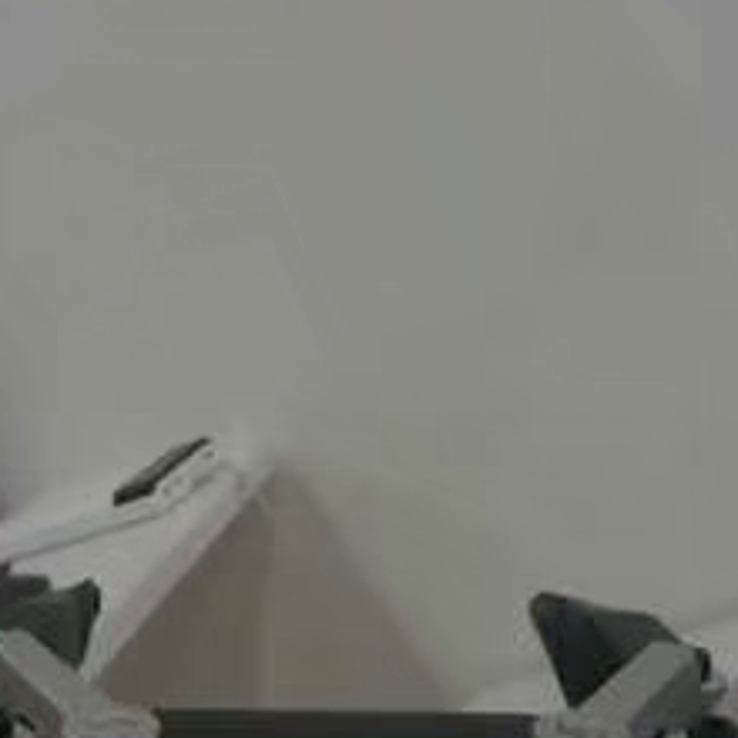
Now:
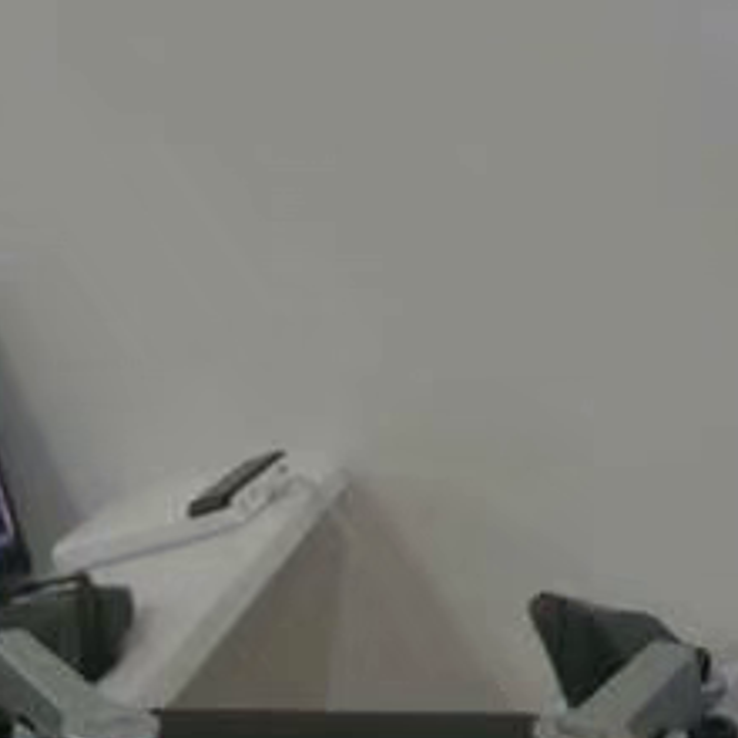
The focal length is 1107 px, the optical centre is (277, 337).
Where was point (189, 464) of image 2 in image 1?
[112, 455]
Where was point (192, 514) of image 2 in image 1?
[117, 503]
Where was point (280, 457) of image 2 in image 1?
[205, 444]
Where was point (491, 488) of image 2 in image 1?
[417, 472]
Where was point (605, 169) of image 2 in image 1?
[525, 152]
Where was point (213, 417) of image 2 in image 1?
[139, 406]
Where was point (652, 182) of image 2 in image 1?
[571, 165]
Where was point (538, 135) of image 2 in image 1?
[458, 119]
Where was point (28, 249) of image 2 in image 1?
out of view
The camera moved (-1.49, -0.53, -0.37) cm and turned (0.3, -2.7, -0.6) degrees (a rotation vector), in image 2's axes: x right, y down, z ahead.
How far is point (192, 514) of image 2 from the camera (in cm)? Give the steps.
Same point in image 1: (117, 503)
Lens distortion: small
Corrected for the turn = (117, 503) rotated by (-0.3, 2.7, 0.6) degrees = (168, 507)
Shift in x = 168 - 192 = -24 px
Pixels from centre = 168 - 277 = -109 px
Depth = (focal length * move right - pixels from centre * move ahead) / shift = (1107 * (-1.49) - (-109) * (-0.37)) / (-24) = (-1649.43 - 40.33) / (-24) = -1689.76 / (-24) = 70.4 cm
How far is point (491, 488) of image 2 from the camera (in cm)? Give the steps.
Same point in image 1: (417, 472)
Lens distortion: small
Corrected for the turn = (417, 472) rotated by (-0.3, 2.7, 0.6) degrees = (469, 481)
Shift in x = 469 - 491 = -22 px
Pixels from centre = 469 - 277 = 192 px
Depth = (focal length * move right - pixels from centre * move ahead) / shift = (1107 * (-1.49) - 192 * (-0.37)) / (-22) = (-1649.43 - (-71.04)) / (-22) = -1578.39 / (-22) = 71.7 cm
